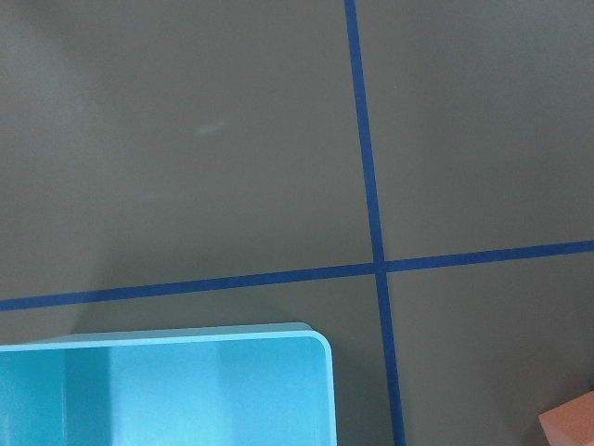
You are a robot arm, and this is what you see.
(1) Where along the depth axis is the surface at column 99, row 296, counting from the camera?
Solution: 39.4 centimetres
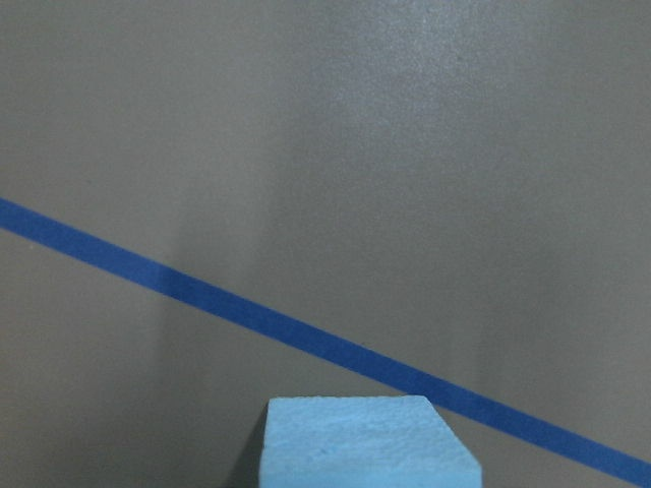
(2) Where along the depth axis is the surface at column 597, row 174, counting from the camera?
Solution: 18.1 centimetres
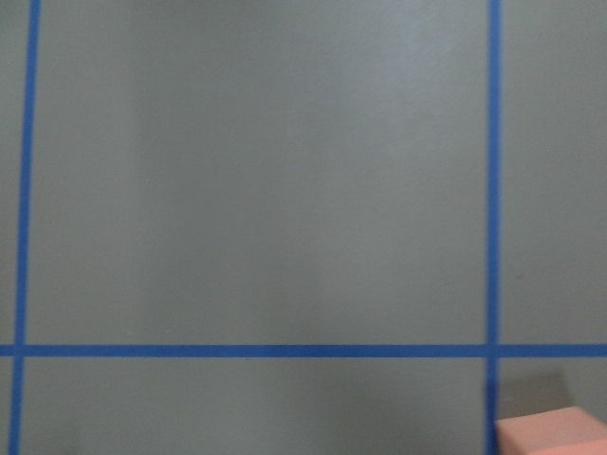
(3) Where along the depth axis is the surface at column 454, row 412, counting from the camera?
Solution: 34.9 centimetres
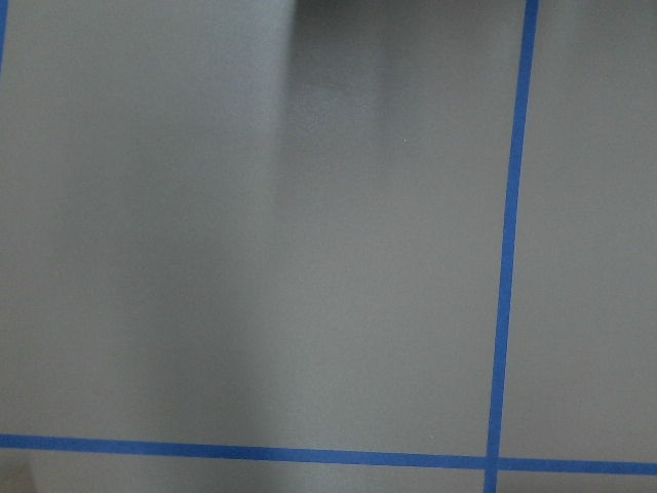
(4) Where along the depth axis is the surface at column 233, row 290, counting from the camera?
Solution: 35.7 centimetres
